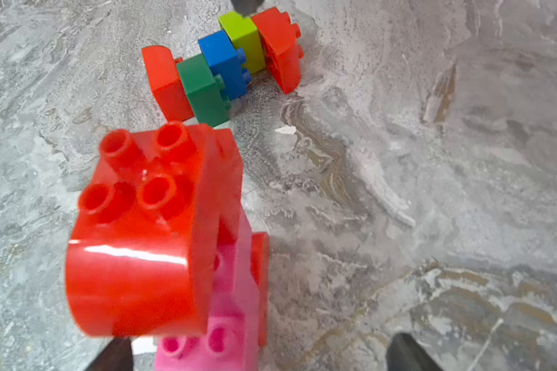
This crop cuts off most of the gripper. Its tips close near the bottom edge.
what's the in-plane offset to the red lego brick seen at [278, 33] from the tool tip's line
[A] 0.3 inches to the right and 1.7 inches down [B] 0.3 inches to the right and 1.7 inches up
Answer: [B]
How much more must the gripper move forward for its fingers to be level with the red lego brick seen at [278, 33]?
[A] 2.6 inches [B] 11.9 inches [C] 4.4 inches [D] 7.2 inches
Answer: [D]
